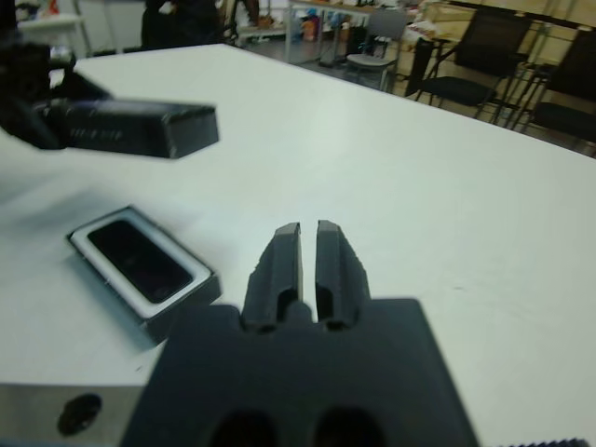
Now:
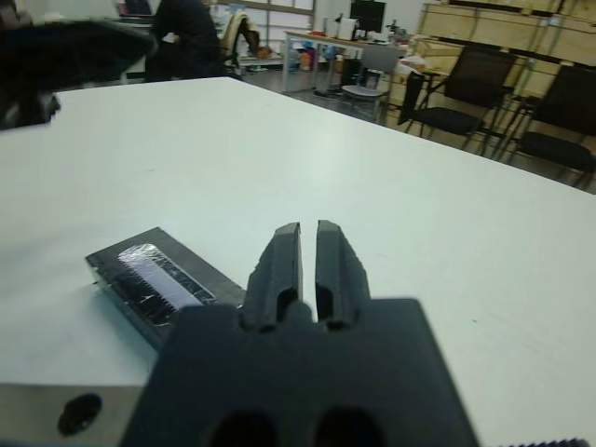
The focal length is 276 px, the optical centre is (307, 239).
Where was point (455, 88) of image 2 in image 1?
[467, 56]
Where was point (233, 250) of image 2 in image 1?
[224, 229]
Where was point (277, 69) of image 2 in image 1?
[280, 39]
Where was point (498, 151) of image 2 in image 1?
[510, 123]
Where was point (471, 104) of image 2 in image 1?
[483, 73]
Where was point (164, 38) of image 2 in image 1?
[160, 9]
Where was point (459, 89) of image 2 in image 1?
[470, 57]
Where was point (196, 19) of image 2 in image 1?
out of view
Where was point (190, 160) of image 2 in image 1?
hidden
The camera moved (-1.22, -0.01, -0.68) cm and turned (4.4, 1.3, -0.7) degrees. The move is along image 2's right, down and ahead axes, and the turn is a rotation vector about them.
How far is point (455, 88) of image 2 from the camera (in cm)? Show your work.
Same point in image 1: (467, 56)
Lens distortion: small
Corrected for the turn = (467, 56) rotated by (-4.4, -1.3, 0.7) degrees = (454, 89)
Parallax in x = 454 − 455 = -1 px, too small to triangulate
Depth by eye ≈ 207.9 cm
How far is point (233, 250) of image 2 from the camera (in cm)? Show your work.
Same point in image 1: (224, 229)
Lens distortion: small
Corrected for the turn = (224, 229) rotated by (-4.4, -1.3, 0.7) degrees = (217, 249)
Parallax in x = 217 − 233 = -16 px
Pixels from centre = 217 − 307 = -90 px
Depth = (focal length × move right − pixels from centre × move ahead) / parallax = (276 × (-1.22) − (-90) × (-0.68)) / (-16) = (-336.72 − 61.2) / (-16) = -397.92 / (-16) = 24.9 cm
